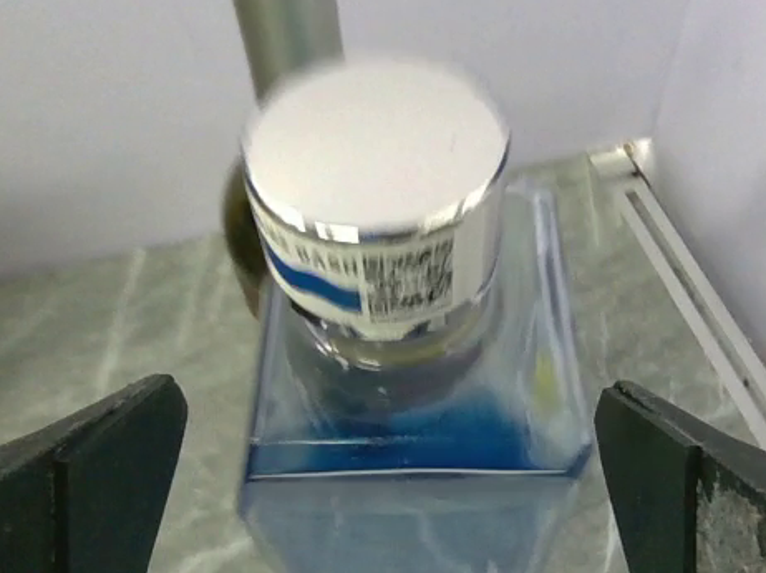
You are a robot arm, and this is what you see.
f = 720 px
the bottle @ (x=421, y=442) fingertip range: 5 cm
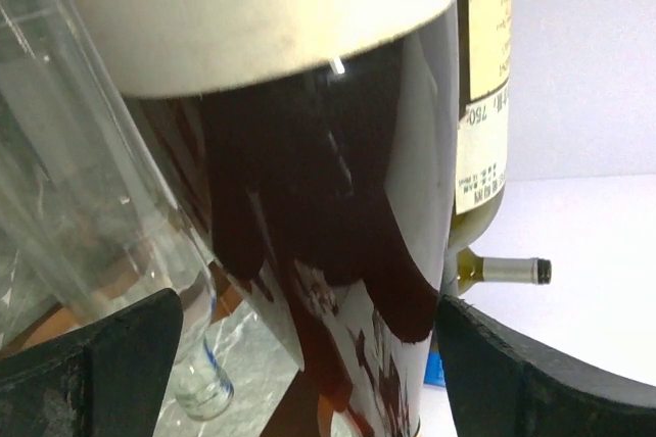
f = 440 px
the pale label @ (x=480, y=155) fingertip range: 8 cm
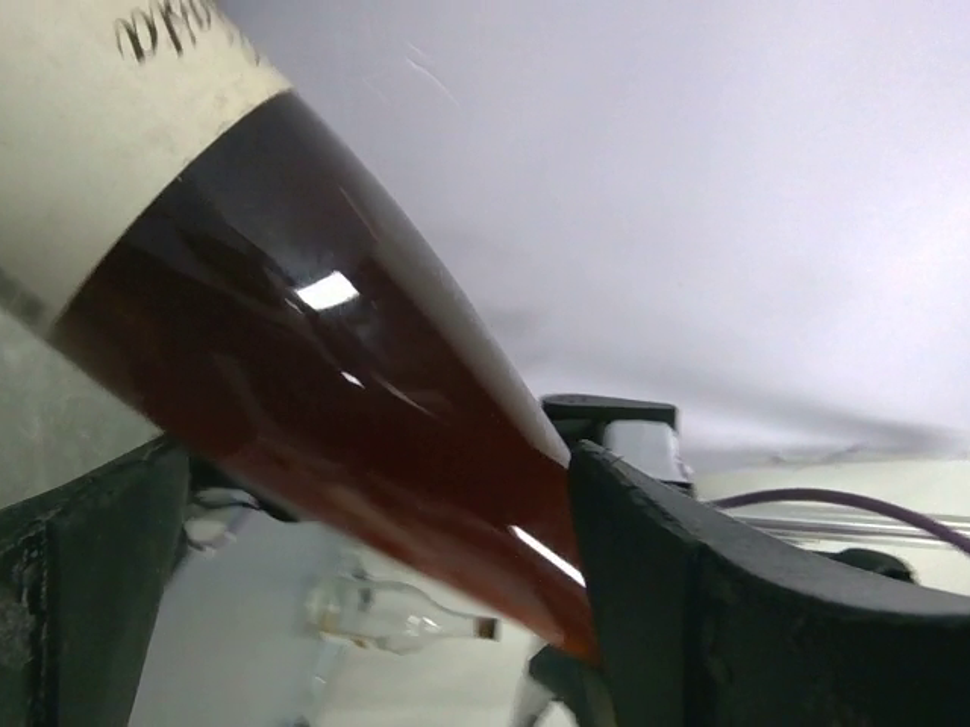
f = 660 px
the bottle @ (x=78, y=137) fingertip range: 8 cm
